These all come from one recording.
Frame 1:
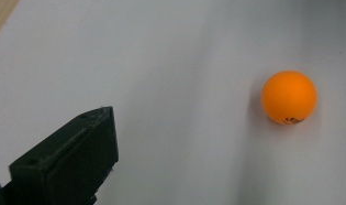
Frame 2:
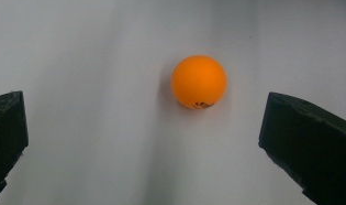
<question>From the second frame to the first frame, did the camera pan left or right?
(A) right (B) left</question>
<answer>(B)</answer>
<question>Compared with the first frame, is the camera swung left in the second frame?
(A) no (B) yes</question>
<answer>(A)</answer>
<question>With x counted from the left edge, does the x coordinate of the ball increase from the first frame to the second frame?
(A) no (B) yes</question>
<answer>(A)</answer>
